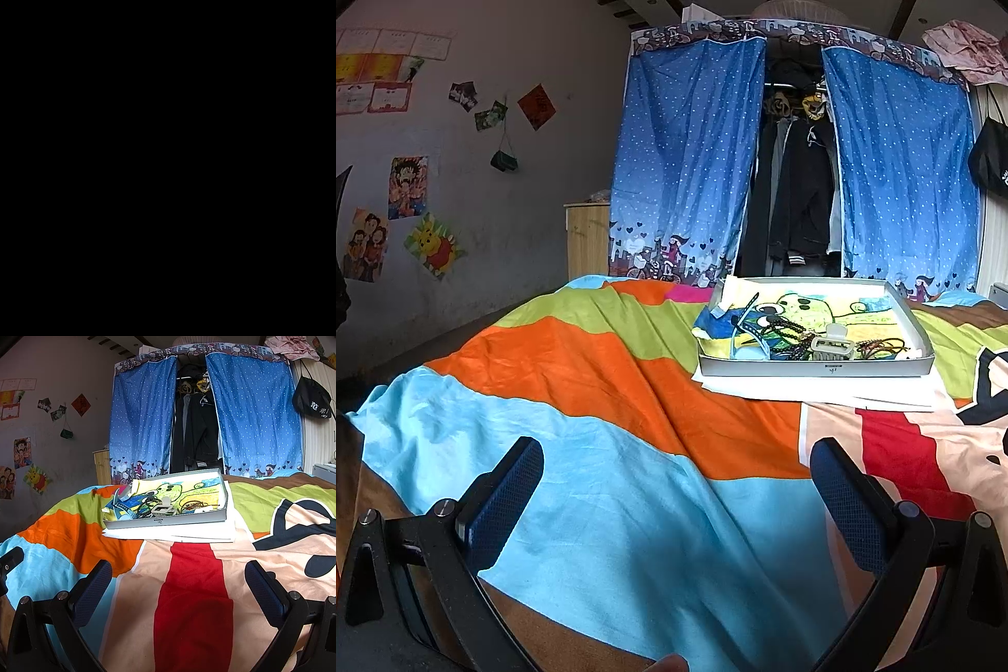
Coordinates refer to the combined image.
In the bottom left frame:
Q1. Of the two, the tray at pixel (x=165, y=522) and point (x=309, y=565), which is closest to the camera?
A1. Point (x=309, y=565).

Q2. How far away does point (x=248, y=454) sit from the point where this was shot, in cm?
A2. Roughly 102.1 cm.

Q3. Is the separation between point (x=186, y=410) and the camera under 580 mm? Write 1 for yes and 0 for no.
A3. 0

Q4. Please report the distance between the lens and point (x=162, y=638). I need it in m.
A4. Roughly 0.145 m.

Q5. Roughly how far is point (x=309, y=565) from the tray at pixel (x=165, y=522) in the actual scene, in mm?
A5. Roughly 348 mm.

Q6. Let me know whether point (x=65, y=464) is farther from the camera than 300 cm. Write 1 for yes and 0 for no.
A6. 0

